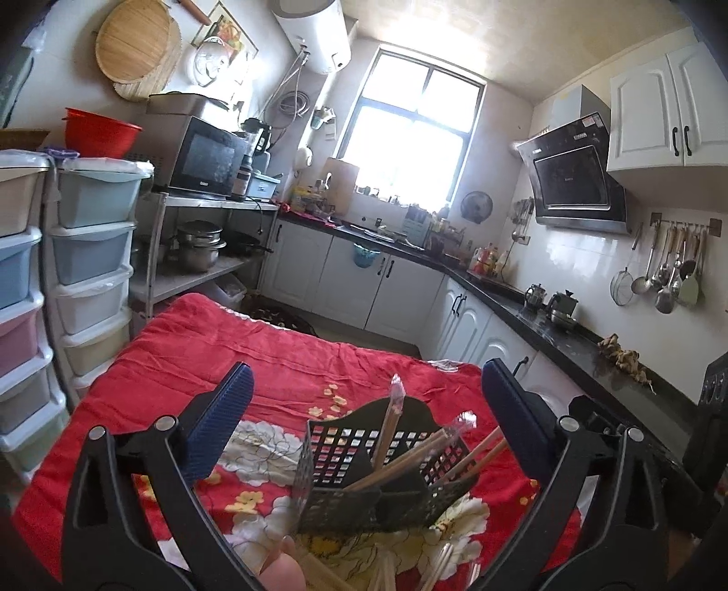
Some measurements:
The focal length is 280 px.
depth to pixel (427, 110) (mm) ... 2223
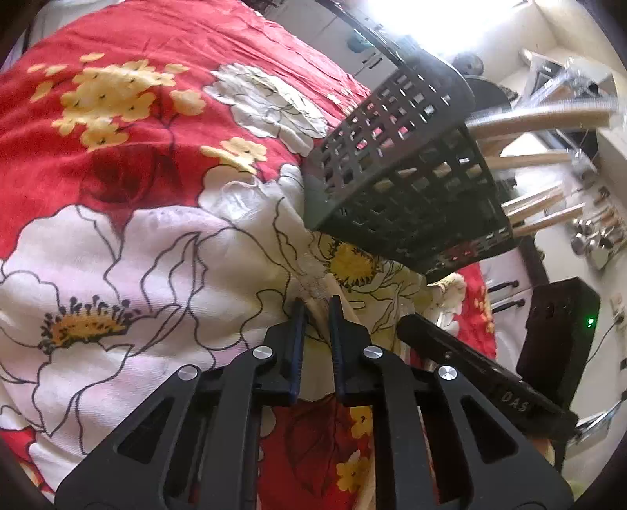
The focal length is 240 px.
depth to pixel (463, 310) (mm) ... 268
